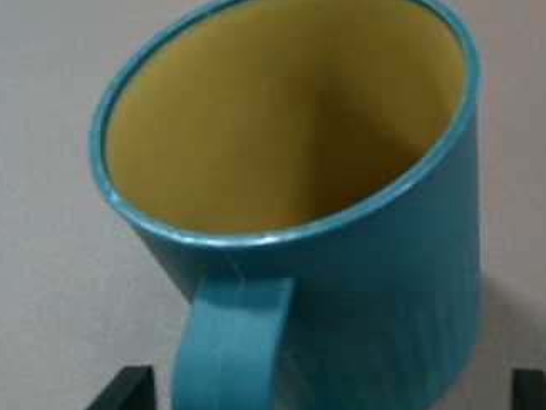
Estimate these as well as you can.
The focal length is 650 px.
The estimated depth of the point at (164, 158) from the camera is 16.2 cm.
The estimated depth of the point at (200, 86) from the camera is 16.8 cm.
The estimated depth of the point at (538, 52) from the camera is 26.5 cm.
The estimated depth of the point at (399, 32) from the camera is 15.4 cm.
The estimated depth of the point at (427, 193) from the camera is 11.4 cm.
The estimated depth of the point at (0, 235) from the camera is 27.8 cm.
